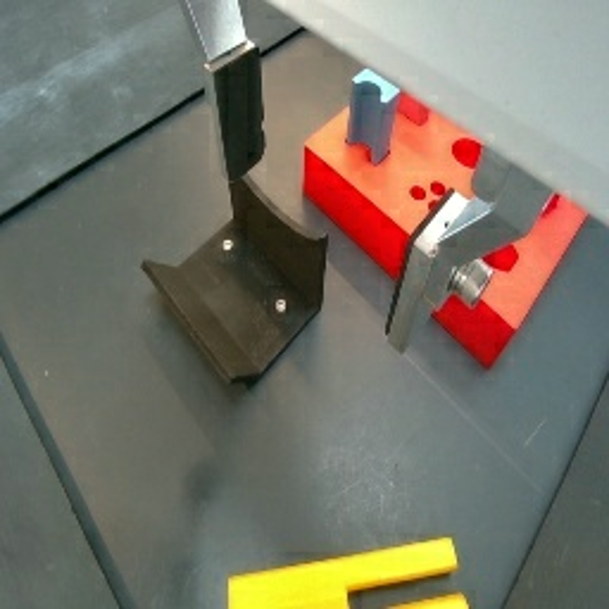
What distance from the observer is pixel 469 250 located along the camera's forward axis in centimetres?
10.2

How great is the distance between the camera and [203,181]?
418 mm

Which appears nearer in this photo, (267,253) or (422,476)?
(422,476)

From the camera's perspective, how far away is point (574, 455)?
280mm

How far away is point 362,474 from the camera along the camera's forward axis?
0.28 m

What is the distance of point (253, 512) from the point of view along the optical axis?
0.880ft

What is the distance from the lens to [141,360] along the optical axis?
12.64 inches

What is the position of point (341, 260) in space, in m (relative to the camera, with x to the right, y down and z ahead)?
(0.044, -0.033, 0.370)

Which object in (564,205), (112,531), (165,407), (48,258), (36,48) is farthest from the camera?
(36,48)

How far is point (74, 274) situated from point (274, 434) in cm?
23.3

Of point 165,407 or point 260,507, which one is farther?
point 165,407

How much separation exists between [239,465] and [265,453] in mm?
21

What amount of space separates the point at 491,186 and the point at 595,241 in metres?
0.39

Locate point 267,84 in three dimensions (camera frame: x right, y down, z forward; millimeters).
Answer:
(-40, -224, 502)

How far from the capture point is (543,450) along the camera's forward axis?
0.948 ft

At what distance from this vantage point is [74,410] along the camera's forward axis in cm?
30.1

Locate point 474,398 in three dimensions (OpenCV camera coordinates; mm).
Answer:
(148, 59, 308)

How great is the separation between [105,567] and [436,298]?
0.26 m

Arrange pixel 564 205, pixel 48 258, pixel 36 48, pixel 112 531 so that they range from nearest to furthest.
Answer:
pixel 112 531 < pixel 564 205 < pixel 48 258 < pixel 36 48

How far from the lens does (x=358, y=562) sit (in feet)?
0.79

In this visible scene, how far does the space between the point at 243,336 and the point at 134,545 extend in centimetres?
14.2

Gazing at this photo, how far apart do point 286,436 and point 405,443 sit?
0.307 ft

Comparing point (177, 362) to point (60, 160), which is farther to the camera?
point (60, 160)
